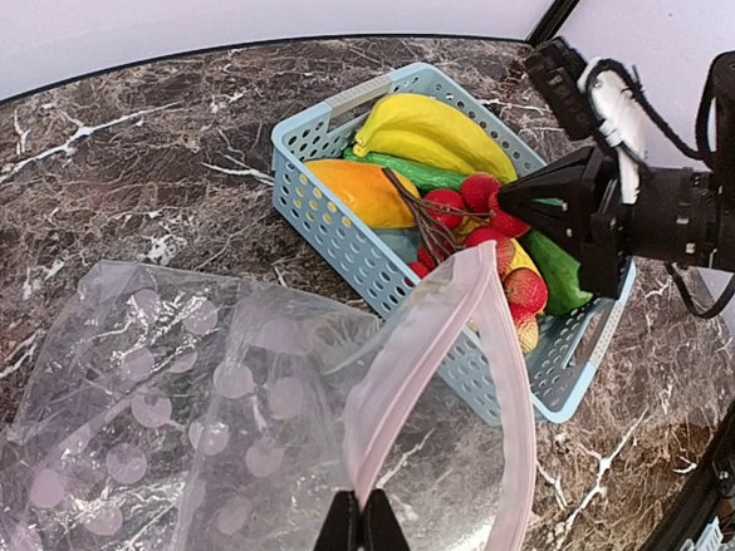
The spot at pixel (542, 134) has a depth from the camera of 55.5 centimeters.
In this image, the depth of the spot at pixel (426, 418) is roughly 32.2 centimeters.
The spot at pixel (677, 375) and the spot at pixel (542, 134) are 37.5 centimeters apart.
Along the camera's viewing axis, the spot at pixel (677, 375) is 44.1 centimeters out.
From the lens, the spot at pixel (715, 208) is about 18.0 centimeters away.
The distance separating the spot at pixel (295, 190) and the spot at pixel (210, 542) is roughly 25.6 centimeters.
